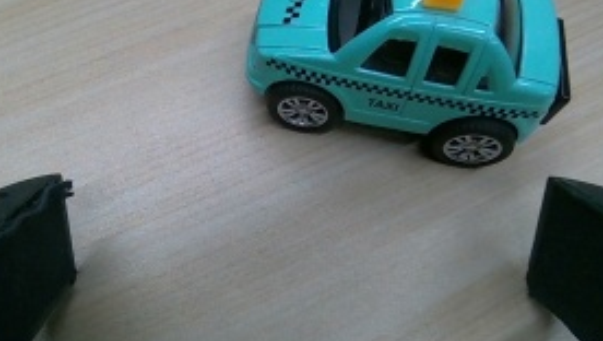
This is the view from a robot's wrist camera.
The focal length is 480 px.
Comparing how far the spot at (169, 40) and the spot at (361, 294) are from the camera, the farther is the spot at (169, 40).
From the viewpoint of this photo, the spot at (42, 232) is 7.2 centimeters away.
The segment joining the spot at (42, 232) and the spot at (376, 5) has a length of 7.3 centimeters.
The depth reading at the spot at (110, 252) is 9.8 centimeters.
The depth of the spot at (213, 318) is 9.5 centimeters.
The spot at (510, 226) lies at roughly 10.9 centimeters from the camera.
